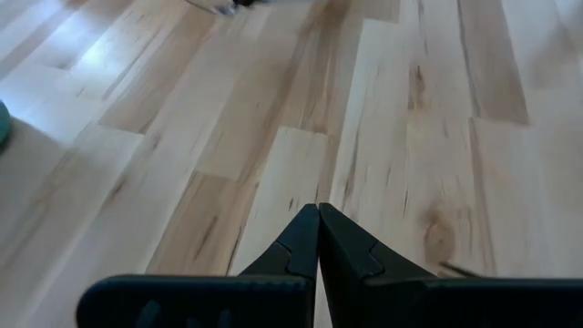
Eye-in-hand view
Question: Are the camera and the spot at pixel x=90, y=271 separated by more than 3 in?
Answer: yes

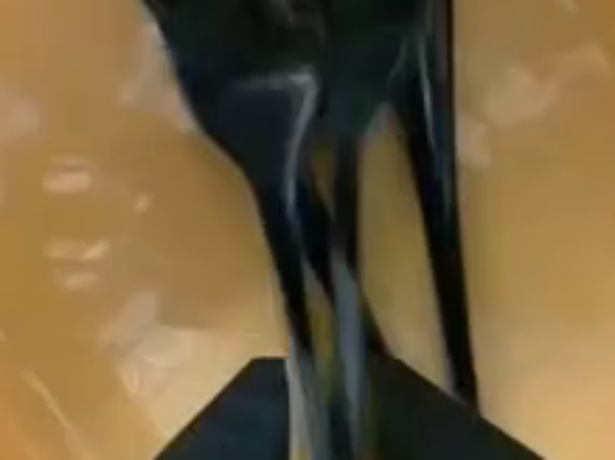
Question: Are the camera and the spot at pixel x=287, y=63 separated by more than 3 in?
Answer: yes

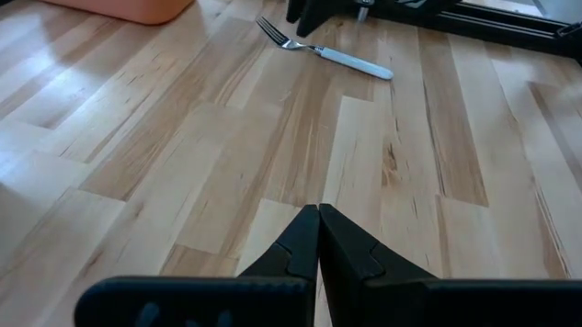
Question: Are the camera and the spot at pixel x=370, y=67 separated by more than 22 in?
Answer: no

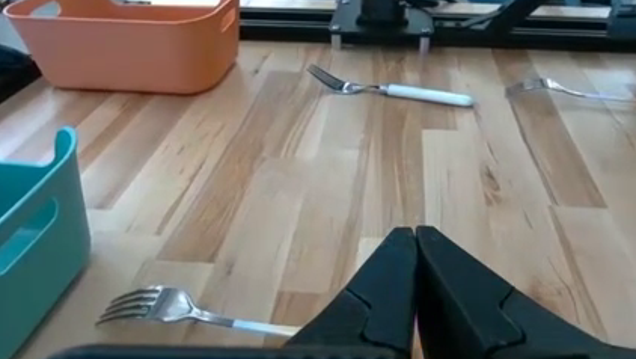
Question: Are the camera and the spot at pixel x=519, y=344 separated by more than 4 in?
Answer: no

